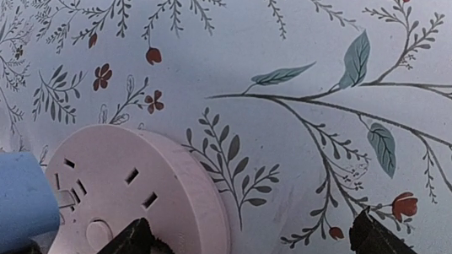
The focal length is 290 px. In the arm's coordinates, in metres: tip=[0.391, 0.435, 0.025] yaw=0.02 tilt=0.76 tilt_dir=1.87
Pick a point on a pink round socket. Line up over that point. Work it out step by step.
Pink round socket: pixel (125, 175)
Going straight down, the gripper lands at: (265, 223)
Gap right in the picture ≈ -0.051 m
Gap up in the picture ≈ 0.020 m
Picture right, in the arm's axes = (cos(yaw), sin(yaw)) = (cos(0.02), sin(0.02)) = (1.000, 0.020)
Picture up, in the arm's axes = (-sin(yaw), cos(yaw)) = (-0.020, 1.000)
Move = gap right × picture right + gap up × picture up = -0.051 × (1.000, 0.020) + 0.020 × (-0.020, 1.000) = (-0.051, 0.019) m
New position = tip + move = (0.391, 0.435) + (-0.051, 0.019) = (0.340, 0.454) m
Length of the move = √((-0.051)² + 0.019²) = 0.054 m
Lined up to begin with (within 0.02 m)? 0.054 ≥ 0.02, so no
